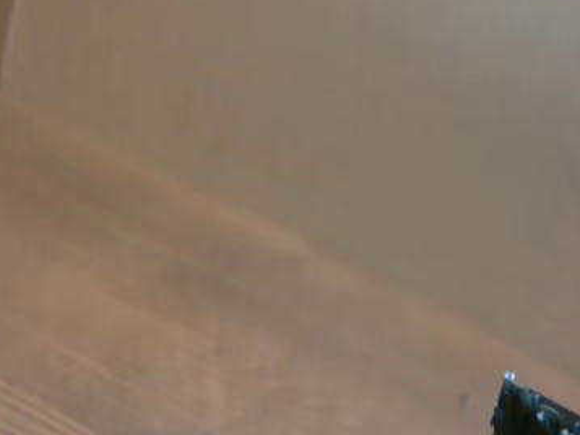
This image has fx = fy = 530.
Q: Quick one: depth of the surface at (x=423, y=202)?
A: Roughly 0.599 m
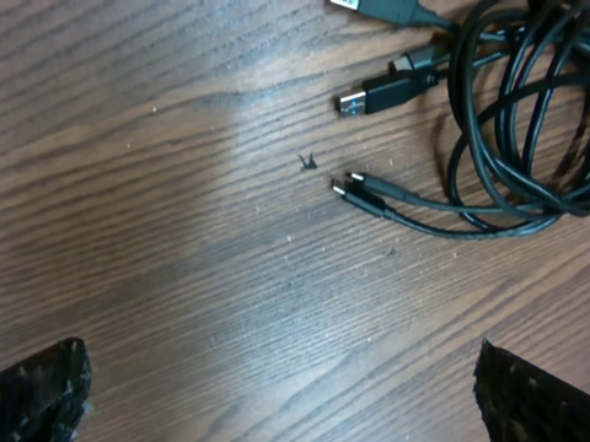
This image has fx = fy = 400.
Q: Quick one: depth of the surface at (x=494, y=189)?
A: Roughly 0.176 m
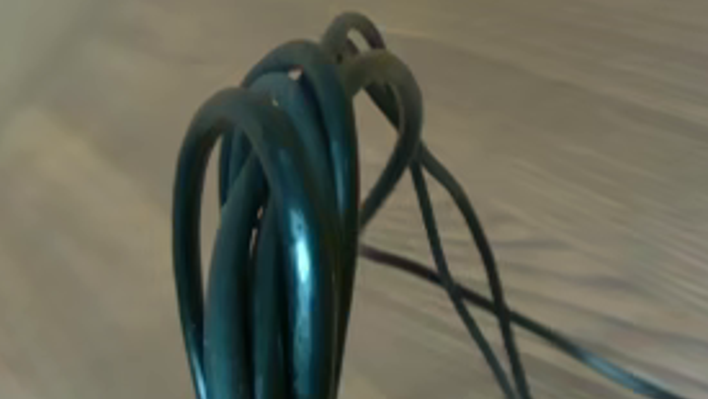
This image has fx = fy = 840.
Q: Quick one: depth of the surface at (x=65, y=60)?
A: Roughly 0.851 m
